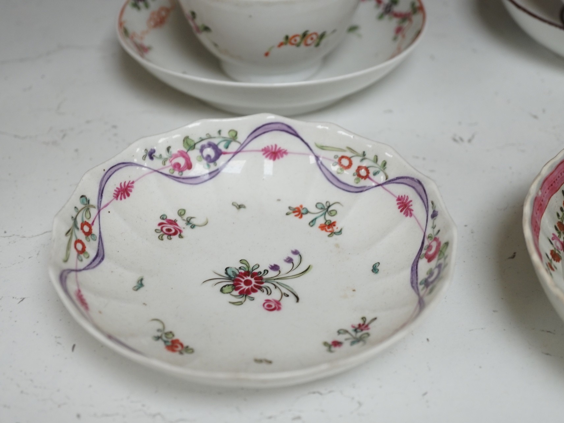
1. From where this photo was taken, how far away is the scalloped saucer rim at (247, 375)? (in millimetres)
About 327 millimetres.
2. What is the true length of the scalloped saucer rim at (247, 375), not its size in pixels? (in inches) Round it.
5 inches end to end.
